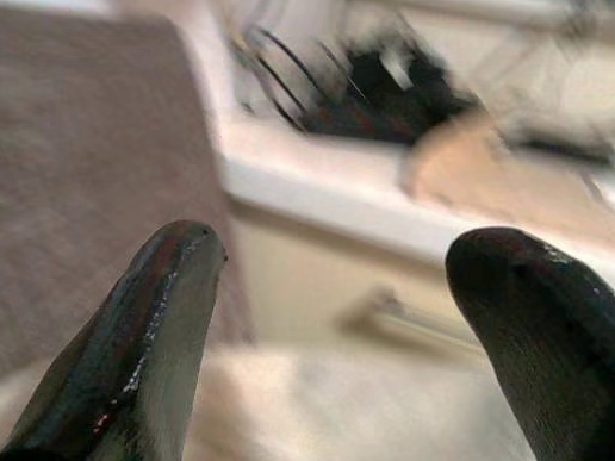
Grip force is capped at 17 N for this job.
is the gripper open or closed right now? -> Open, fingers apart
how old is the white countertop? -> Can't tell the countertop's age from a photo.
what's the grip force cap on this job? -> 17 N
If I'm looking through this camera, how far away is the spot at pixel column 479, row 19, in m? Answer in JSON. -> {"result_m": 0.799}
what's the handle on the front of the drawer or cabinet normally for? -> It's for gripping to pull the drawer or cabinet open.
